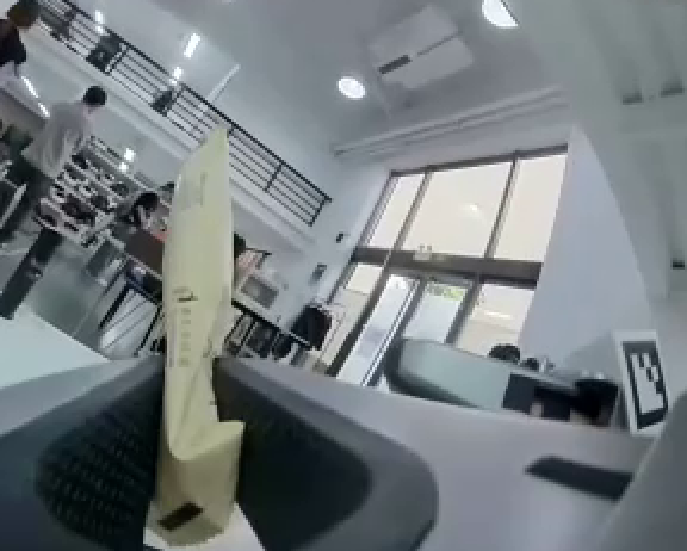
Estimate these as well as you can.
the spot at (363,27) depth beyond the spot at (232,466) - 15.9 ft.
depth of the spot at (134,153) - 16.9 ft.
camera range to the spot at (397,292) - 19.7 ft.
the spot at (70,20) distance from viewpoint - 12.6 ft.
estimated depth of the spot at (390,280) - 20.3 ft.
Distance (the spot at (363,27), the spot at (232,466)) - 20.2 ft.
